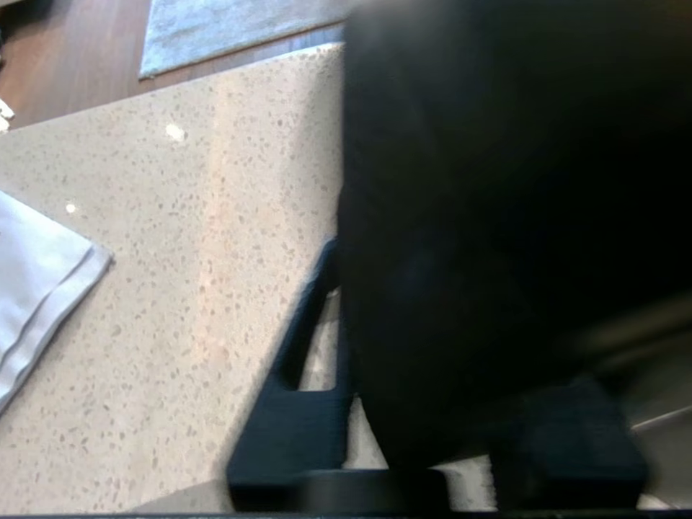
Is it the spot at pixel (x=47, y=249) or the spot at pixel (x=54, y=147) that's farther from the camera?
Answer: The spot at pixel (x=54, y=147)
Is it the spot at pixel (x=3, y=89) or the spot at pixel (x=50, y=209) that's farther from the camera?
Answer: The spot at pixel (x=3, y=89)
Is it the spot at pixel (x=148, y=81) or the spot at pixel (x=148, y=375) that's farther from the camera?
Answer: The spot at pixel (x=148, y=81)
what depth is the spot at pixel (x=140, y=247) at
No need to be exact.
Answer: ~269 mm
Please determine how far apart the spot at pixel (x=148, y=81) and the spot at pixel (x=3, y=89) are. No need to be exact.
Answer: ~818 mm
